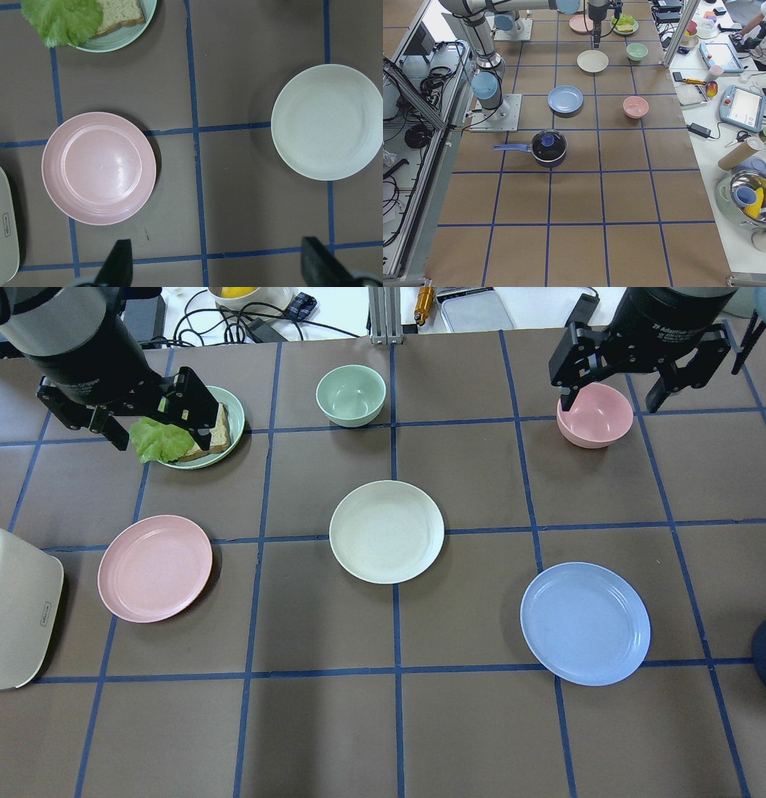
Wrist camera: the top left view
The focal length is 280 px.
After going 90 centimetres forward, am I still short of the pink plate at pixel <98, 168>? nope
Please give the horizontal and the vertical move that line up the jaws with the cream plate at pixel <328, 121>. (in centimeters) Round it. right: 23, up: 6
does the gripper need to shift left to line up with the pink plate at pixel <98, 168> yep
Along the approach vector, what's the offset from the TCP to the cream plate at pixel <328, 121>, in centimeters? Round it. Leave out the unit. 35
